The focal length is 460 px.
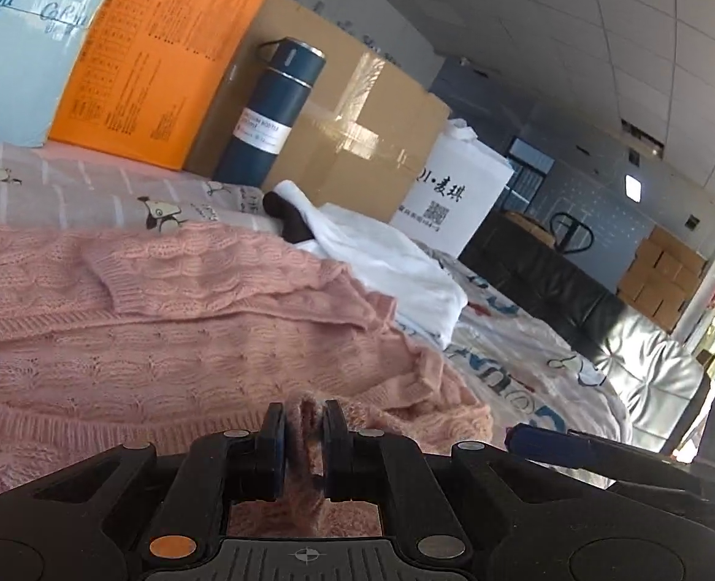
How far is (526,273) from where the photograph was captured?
187.7 centimetres

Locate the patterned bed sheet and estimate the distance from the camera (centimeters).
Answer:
(75, 187), 30.5 centimeters

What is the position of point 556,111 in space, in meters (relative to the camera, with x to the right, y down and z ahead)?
(2.739, -2.401, 5.457)

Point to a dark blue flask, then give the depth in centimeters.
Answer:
(271, 113), 52.5 centimeters

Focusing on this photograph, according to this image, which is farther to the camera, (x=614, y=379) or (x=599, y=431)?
(x=614, y=379)

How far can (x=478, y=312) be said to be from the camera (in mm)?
660

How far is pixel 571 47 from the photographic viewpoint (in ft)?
11.184

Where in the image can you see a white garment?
[387, 260]

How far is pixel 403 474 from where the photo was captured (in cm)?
8.4

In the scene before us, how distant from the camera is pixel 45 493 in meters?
0.063

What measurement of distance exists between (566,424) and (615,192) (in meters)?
6.207

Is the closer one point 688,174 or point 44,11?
point 44,11

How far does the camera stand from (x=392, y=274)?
1.738 ft

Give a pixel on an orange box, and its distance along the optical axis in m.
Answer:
(160, 46), 0.452 m

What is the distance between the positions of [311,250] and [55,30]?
352 mm

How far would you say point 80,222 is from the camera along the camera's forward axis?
27.3 centimetres

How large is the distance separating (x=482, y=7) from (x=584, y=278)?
10.907 feet

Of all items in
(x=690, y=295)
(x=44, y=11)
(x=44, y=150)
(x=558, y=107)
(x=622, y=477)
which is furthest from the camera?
(x=558, y=107)

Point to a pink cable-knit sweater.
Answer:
(62, 346)

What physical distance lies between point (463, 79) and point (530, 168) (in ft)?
5.237

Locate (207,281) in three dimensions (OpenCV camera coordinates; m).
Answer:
(-0.088, -0.006, 0.261)

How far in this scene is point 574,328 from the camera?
1703 millimetres
